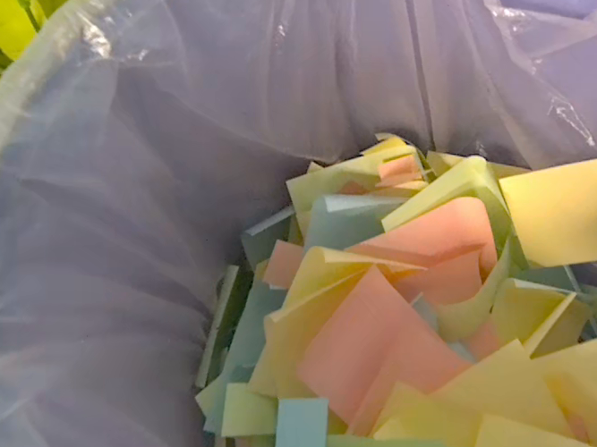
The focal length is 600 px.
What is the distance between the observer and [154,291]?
231 mm

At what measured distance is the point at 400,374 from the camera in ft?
0.818

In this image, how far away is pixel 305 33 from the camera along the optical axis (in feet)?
0.759

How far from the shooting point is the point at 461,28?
0.233 m

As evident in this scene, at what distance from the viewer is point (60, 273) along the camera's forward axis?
177mm

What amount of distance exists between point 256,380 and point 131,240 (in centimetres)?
7.9

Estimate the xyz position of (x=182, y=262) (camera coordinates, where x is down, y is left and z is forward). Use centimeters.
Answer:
(1.3, 4.0, 25.1)

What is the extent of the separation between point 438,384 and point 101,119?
155 millimetres

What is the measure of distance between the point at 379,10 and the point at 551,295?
146mm

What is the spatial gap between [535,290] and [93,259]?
18.7 centimetres

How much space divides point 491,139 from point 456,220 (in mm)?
42

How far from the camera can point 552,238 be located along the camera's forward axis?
277 mm

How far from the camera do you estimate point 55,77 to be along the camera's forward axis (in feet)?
0.570

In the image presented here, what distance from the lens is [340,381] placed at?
0.251 meters

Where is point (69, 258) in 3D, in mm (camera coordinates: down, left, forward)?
(8, 56, 182)

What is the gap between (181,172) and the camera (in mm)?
229

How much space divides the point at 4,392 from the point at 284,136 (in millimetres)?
147

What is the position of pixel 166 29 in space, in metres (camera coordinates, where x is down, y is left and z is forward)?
(-0.054, 0.036, 0.197)
